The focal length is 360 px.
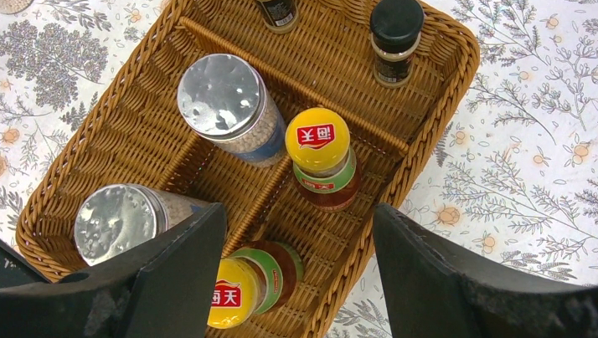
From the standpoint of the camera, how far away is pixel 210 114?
235mm

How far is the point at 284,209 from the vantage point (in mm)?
373

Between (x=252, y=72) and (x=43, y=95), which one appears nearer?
(x=252, y=72)

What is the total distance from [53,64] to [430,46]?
0.44 meters

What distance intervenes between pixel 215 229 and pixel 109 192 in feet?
0.45

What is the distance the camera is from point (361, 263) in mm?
302

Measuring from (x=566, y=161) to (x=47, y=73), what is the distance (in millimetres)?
588

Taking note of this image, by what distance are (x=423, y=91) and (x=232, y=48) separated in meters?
0.20

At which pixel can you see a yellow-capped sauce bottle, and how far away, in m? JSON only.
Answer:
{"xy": [319, 156], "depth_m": 0.182}

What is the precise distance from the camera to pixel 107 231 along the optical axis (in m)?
0.23

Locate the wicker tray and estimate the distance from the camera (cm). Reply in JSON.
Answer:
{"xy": [443, 69], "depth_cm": 36.7}

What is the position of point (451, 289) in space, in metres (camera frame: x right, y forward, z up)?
(0.030, 0.071, -0.023)

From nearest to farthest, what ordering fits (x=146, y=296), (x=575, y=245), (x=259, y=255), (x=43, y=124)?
(x=146, y=296) → (x=259, y=255) → (x=575, y=245) → (x=43, y=124)

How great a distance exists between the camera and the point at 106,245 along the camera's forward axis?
0.747 ft

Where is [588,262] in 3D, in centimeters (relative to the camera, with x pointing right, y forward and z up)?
(27.4, 34.1, -8.9)

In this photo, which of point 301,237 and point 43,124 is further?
point 43,124

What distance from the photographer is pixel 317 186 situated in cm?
22.7

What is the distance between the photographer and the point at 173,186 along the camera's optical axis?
1.161 feet

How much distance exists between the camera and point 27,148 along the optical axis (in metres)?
0.42
